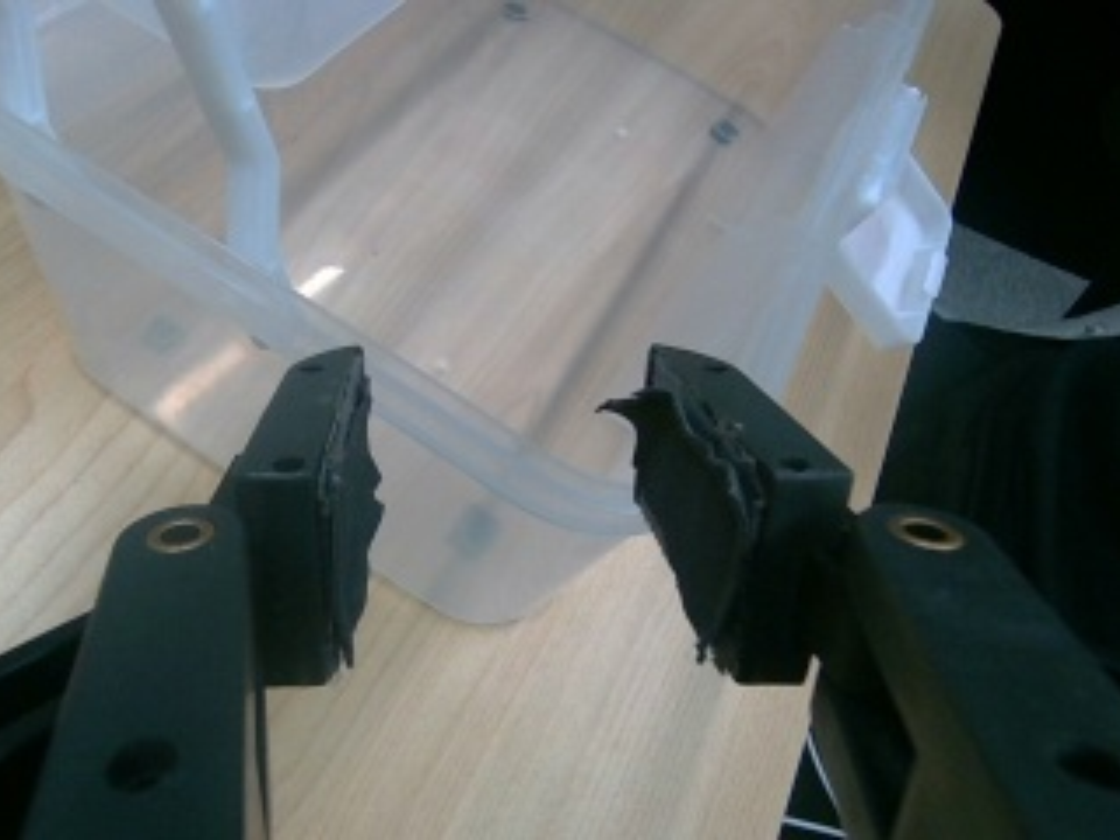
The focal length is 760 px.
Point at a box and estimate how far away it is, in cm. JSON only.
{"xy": [589, 176], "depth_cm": 32.9}
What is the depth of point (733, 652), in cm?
8.6
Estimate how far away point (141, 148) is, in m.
0.28
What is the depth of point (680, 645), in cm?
23.2
